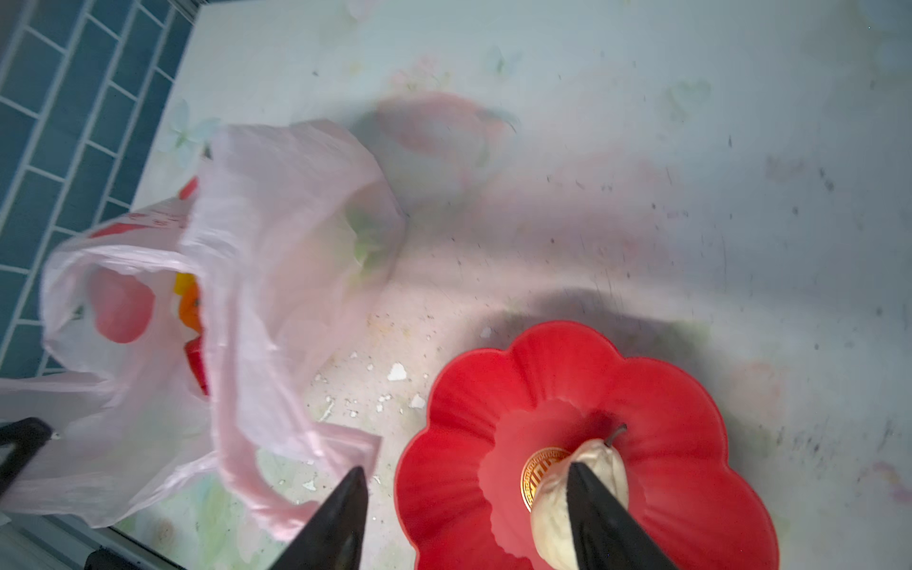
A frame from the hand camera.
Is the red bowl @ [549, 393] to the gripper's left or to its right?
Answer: right
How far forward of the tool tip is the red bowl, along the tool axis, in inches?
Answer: 6.3 inches
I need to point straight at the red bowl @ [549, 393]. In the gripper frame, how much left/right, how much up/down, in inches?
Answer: right: 3.1 inches and down: 4.5 inches
